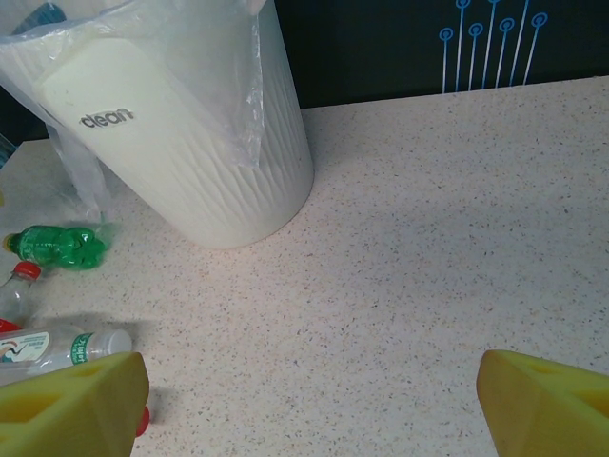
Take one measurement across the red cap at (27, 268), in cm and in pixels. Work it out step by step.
True size ≈ 3.2 cm
Opposite edges: (17, 264), (39, 274)
Size in pixels = √((39 - 17)² + (274 - 264)²) = 24 px
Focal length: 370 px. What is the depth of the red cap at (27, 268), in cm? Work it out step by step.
Distance = focal length × true size / size in pixels = 370 × 3.2 / 24 = 49.3 cm
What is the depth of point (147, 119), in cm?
30.0
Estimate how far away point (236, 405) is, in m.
0.374
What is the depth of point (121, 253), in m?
0.537
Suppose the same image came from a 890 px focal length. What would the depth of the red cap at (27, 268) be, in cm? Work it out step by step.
Distance = focal length × true size / size in pixels = 890 × 3.2 / 24 = 118.7 cm
